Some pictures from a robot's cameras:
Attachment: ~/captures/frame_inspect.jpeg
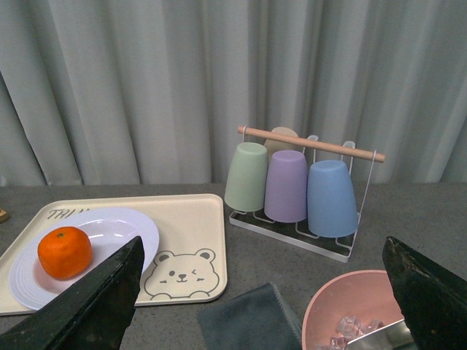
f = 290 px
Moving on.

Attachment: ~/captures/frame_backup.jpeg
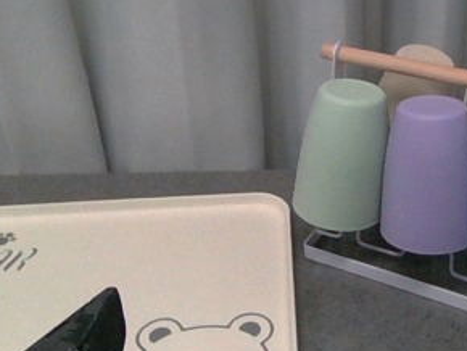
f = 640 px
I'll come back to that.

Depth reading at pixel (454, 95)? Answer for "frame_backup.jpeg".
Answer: The depth is 49.9 centimeters.
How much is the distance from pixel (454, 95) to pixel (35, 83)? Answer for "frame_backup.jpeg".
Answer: Straight line: 41.4 centimeters.
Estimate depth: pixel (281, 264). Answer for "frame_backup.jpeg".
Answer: Estimated at 57.0 centimeters.
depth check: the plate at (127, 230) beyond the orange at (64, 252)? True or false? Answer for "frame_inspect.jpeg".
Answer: True
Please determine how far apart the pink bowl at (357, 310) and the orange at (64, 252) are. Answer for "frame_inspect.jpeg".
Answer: ~41.7 centimeters
